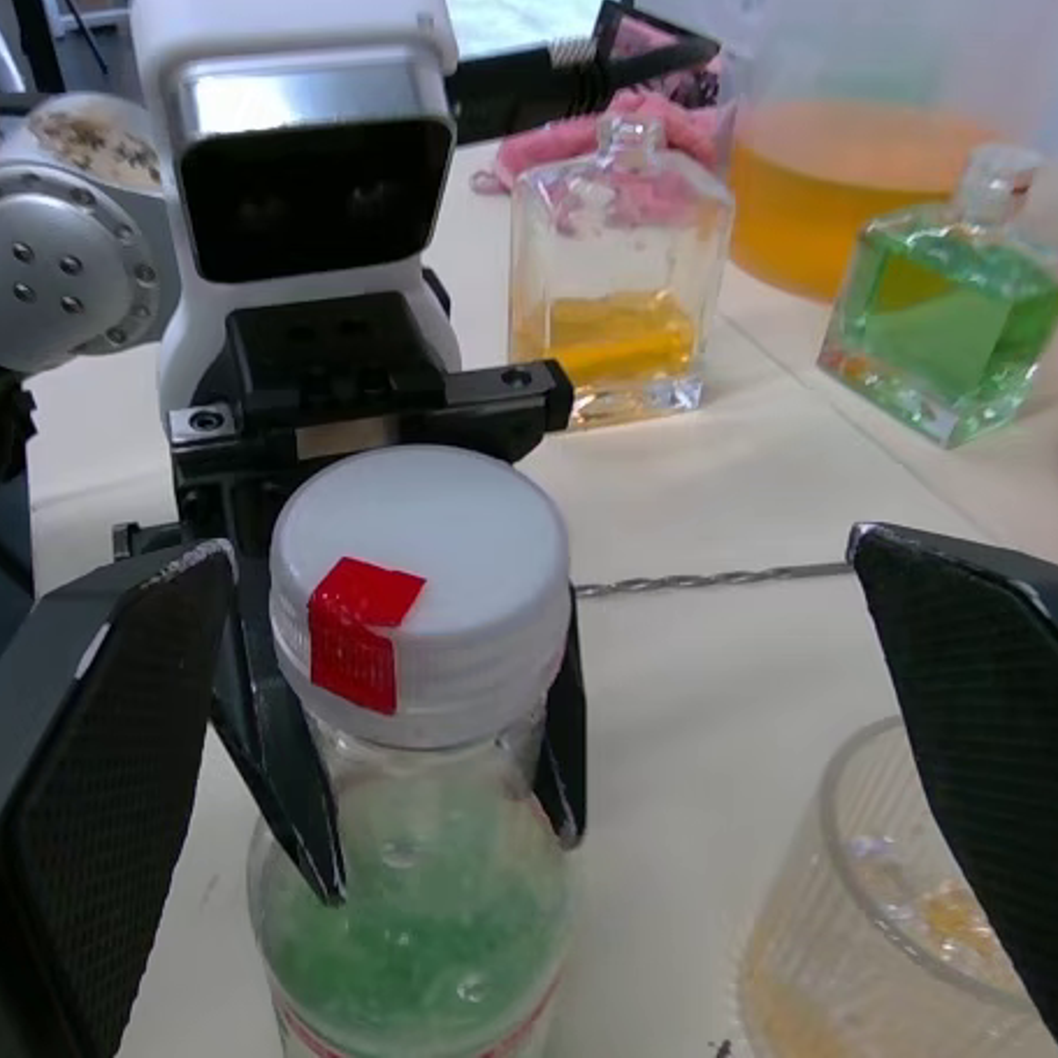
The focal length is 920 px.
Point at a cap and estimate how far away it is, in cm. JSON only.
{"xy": [418, 558], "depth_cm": 10.1}
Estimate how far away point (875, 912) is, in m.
0.179
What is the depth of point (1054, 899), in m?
0.070
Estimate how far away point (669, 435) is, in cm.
45.8
